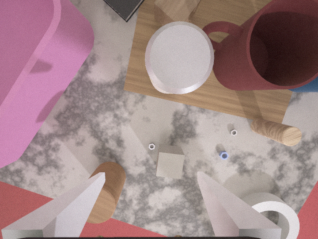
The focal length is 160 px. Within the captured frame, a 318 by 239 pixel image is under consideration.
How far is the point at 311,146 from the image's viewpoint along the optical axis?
0.28 metres

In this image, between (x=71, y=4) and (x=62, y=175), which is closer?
(x=71, y=4)

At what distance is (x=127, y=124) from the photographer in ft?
0.86

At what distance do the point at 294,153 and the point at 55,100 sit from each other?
0.40 m

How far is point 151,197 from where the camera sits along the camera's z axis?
28.5cm

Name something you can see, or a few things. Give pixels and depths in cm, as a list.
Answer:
- cube (169, 161): 23.5 cm
- nut (151, 147): 26.8 cm
- mug (270, 48): 23.6 cm
- can (179, 58): 12.0 cm
- cylinder (108, 192): 20.2 cm

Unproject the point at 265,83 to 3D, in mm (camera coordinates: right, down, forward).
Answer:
(107, -36, 162)

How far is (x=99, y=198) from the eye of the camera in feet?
0.67

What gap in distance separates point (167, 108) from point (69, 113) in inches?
6.14

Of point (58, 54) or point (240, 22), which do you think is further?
point (240, 22)

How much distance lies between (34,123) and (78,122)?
59 mm

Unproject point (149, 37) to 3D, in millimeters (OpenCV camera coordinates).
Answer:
(-14, -124, 242)

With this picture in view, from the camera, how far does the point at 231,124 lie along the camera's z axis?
26.6 centimetres

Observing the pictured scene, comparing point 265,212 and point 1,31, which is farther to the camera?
point 265,212

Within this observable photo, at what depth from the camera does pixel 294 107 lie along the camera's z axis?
0.26 meters

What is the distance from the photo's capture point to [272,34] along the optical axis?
0.22 meters

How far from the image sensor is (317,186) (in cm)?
107.7

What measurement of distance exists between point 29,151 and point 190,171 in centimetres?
27.1
